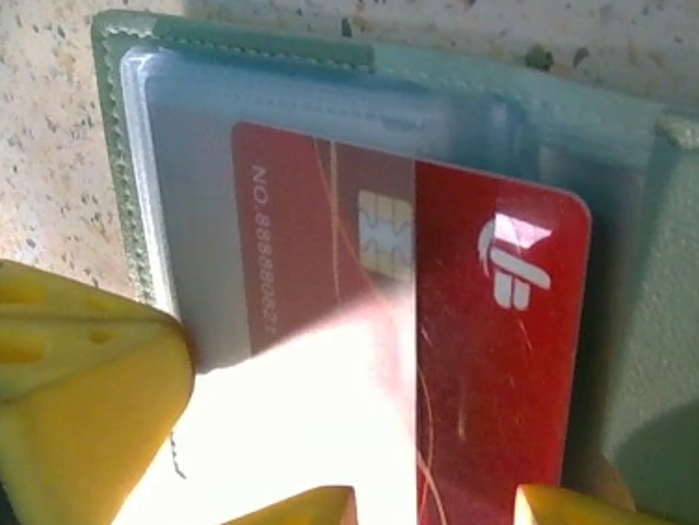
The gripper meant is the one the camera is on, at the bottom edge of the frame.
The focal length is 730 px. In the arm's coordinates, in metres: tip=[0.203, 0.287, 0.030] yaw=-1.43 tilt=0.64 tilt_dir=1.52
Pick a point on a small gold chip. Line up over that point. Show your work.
Small gold chip: pixel (382, 237)
Going straight down, the gripper lands at: (468, 490)
Gap right in the picture ≈ -0.012 m
Gap up in the picture ≈ 0.034 m
Picture right, in the arm's axes = (cos(yaw), sin(yaw)) = (cos(-1.43), sin(-1.43)) = (0.140, -0.990)
Picture up, in the arm's axes = (-sin(yaw), cos(yaw)) = (0.990, 0.140)
Move = gap right × picture right + gap up × picture up = -0.012 × (0.140, -0.990) + 0.034 × (0.990, 0.140) = (0.032, 0.017) m
Goal = tip + move = (0.203, 0.287) + (0.032, 0.017) = (0.235, 0.304) m
Length of the move = √(0.032² + 0.017²) = 0.036 m
Lined up to begin with (within 0.02 m)? 0.036 ≥ 0.02, so no
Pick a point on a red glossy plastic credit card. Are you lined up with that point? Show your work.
Red glossy plastic credit card: pixel (499, 336)
Going straight down, the gripper lands at: (468, 490)
Gap right in the picture ≈ 0.005 m
Gap up in the picture ≈ 0.024 m
Picture right, in the arm's axes = (cos(yaw), sin(yaw)) = (cos(-1.43), sin(-1.43)) = (0.140, -0.990)
Picture up, in the arm's axes = (-sin(yaw), cos(yaw)) = (0.990, 0.140)
Move = gap right × picture right + gap up × picture up = 0.005 × (0.140, -0.990) + 0.024 × (0.990, 0.140) = (0.024, -0.002) m
Goal = tip + move = (0.203, 0.287) + (0.024, -0.002) = (0.227, 0.285) m
Length of the move = √(0.024² + (-0.002)²) = 0.024 m
Lined up (within 0.02 m)? 0.024 ≥ 0.02, so no
